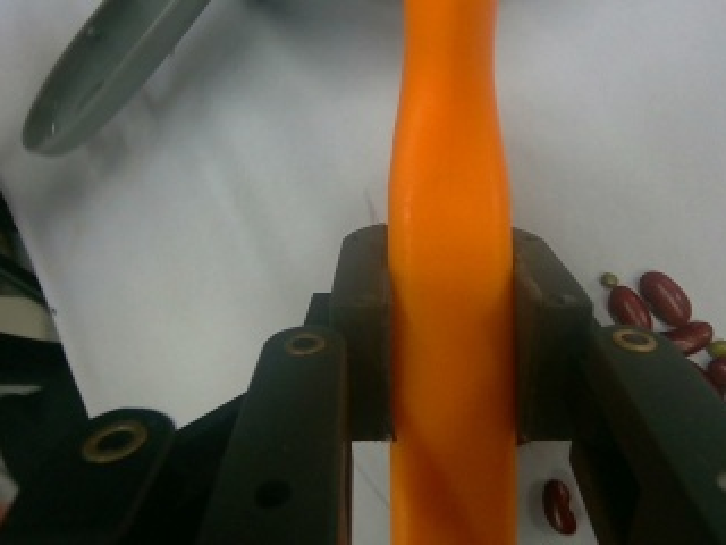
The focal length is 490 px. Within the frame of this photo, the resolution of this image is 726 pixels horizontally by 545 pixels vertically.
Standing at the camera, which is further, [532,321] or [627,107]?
[627,107]

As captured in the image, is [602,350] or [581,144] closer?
[602,350]

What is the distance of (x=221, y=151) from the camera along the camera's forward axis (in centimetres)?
20.5

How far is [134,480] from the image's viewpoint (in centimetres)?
5.3

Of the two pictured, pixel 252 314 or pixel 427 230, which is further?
pixel 252 314

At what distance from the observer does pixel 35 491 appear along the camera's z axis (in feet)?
0.17

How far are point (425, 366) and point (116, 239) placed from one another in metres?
0.20

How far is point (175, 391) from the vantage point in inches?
8.20

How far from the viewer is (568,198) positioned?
0.14 meters

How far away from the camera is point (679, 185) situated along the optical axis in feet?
0.42

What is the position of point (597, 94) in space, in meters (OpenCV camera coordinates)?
(0.069, -0.052, 0.139)

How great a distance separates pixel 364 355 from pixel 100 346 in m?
0.20

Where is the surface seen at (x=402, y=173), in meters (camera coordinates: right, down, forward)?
(0.006, -0.015, 0.072)

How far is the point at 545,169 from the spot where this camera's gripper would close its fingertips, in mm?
63

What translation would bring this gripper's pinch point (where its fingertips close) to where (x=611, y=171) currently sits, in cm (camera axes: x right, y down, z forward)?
(5.3, -3.6, 2.5)

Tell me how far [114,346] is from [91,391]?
2.5cm

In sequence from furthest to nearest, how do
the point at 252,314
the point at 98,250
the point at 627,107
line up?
the point at 98,250 → the point at 252,314 → the point at 627,107

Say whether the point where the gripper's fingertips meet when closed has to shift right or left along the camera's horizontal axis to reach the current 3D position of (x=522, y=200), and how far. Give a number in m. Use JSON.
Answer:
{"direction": "right", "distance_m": 0.031}

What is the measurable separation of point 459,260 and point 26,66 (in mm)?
296

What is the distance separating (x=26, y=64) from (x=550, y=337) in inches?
12.25

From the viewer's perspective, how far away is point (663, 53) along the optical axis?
13.1 centimetres

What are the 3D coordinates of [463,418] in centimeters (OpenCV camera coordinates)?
(1.5, 2.1, 7.1)

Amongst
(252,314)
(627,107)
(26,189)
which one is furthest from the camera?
(26,189)

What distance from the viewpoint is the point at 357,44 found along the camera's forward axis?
0.583 feet

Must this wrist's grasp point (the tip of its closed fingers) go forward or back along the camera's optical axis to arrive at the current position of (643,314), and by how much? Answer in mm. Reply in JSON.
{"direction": "forward", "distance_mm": 18}

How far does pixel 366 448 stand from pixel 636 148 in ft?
0.41

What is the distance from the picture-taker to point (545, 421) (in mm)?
71
